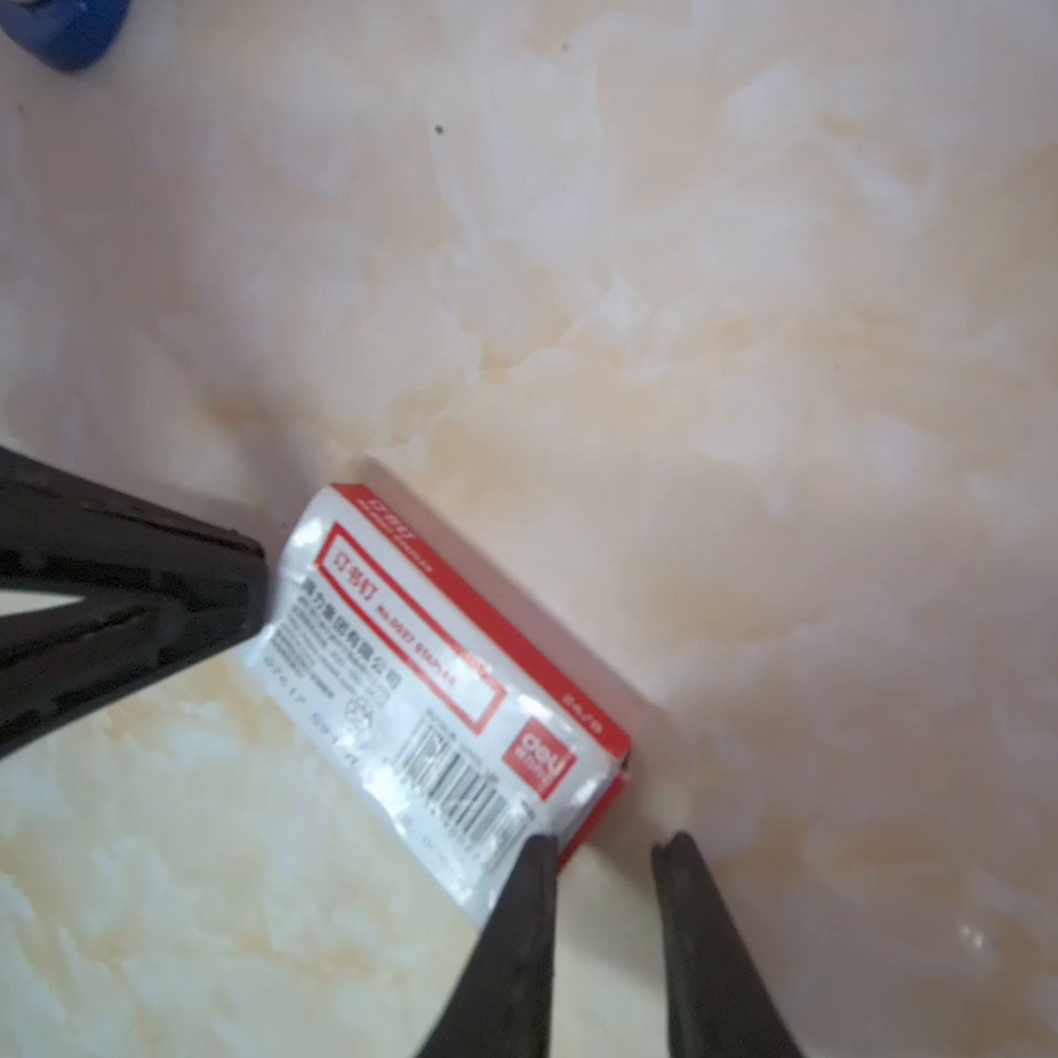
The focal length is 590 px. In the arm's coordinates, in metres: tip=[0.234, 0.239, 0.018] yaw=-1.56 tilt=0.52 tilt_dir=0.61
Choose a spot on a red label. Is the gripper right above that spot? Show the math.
Red label: at (536, 755)
Spot straight below the gripper: (618, 832)
Gap right in the image ≈ -0.011 m
Gap up in the image ≈ 0.016 m
Image right, in the arm's axes = (cos(yaw), sin(yaw)) = (cos(-1.56), sin(-1.56)) = (0.011, -1.000)
Image up, in the arm's axes = (-sin(yaw), cos(yaw)) = (1.000, 0.011)
Move = gap right × image right + gap up × image up = -0.011 × (0.011, -1.000) + 0.016 × (1.000, 0.011) = (0.016, 0.011) m
New position = tip + move = (0.234, 0.239) + (0.016, 0.011) = (0.250, 0.250) m
Length of the move = √(0.016² + 0.011²) = 0.019 m
Lined up (within 0.02 m)? 0.019 < 0.02, so yes
